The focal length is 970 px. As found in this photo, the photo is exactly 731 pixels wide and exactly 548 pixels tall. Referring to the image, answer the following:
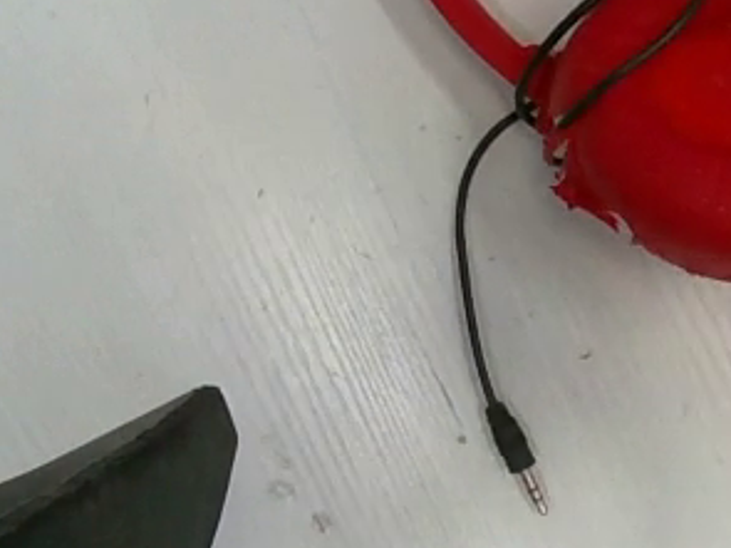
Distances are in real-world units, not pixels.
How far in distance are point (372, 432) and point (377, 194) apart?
0.068 metres

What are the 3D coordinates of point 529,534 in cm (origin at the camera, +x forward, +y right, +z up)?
(27.5, 4.7, -7.5)

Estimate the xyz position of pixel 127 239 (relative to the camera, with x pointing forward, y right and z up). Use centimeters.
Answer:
(29.4, -6.7, 1.0)

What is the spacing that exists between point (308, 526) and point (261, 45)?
138mm

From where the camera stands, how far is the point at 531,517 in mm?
274

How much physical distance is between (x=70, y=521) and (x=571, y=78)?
5.91 inches

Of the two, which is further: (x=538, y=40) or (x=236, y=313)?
(x=236, y=313)

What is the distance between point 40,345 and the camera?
300mm

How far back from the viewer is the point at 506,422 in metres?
0.271

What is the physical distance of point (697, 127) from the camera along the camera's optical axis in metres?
0.201

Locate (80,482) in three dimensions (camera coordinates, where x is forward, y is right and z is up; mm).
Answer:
(110, -30, -23)

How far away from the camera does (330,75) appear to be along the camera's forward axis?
0.917 ft

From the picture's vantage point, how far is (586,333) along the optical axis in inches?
10.58

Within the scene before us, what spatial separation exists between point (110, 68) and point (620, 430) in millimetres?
178

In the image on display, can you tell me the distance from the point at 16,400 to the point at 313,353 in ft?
0.295

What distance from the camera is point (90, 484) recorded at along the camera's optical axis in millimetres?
110

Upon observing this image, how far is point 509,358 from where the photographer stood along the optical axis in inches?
10.76

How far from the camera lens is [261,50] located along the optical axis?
28.3 centimetres

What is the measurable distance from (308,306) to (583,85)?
0.360 feet
